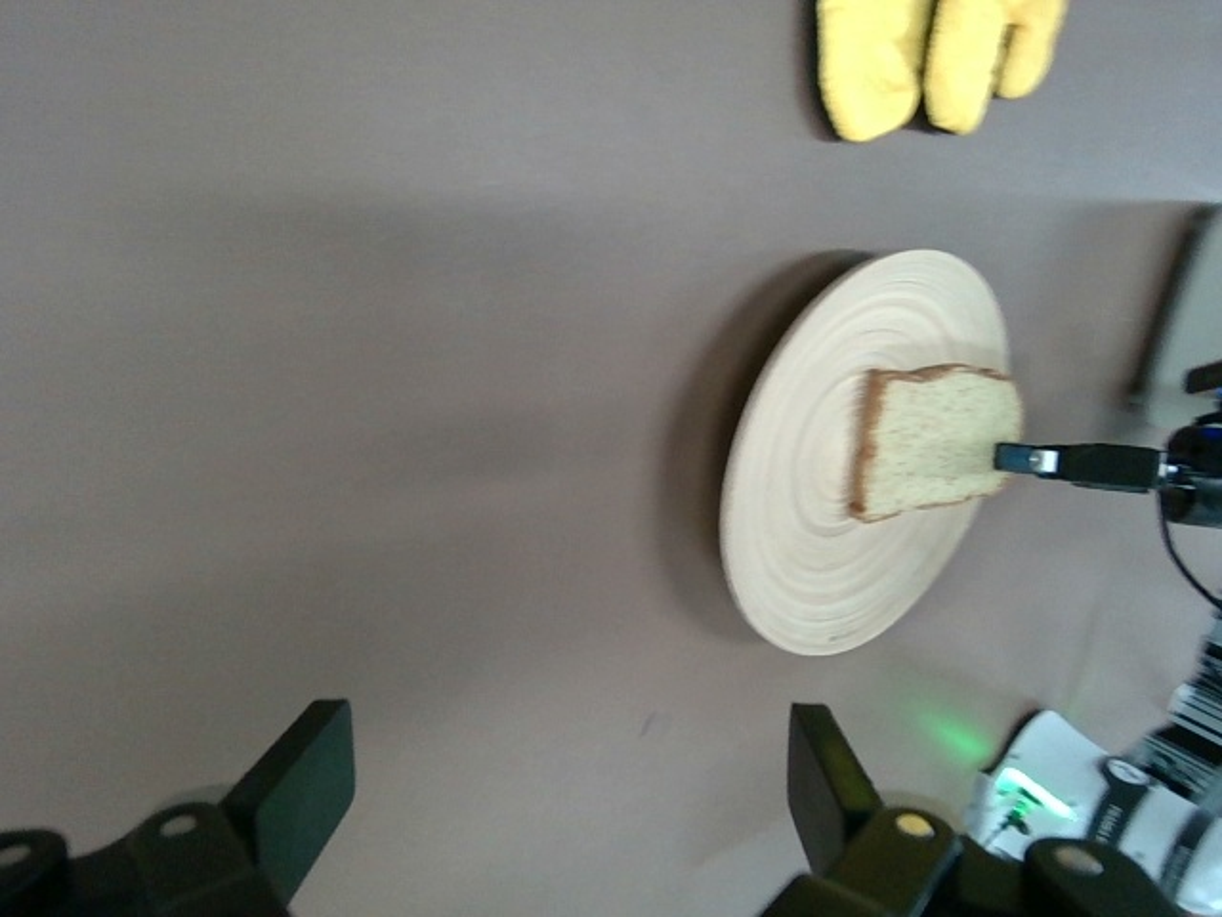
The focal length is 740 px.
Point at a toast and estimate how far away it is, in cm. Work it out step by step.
Location: (930, 440)
Edges: (935, 365), (935, 507)
Span in pixels = 507 − 365 = 142 px
True span ≈ 11.4 cm
Depth = focal length × true span / span in pixels = 740 × 11.4 / 142 = 59.4 cm
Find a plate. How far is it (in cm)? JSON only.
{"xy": [821, 554], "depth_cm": 55.7}
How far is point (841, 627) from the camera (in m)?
0.570
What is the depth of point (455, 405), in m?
0.372
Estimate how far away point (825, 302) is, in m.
0.445
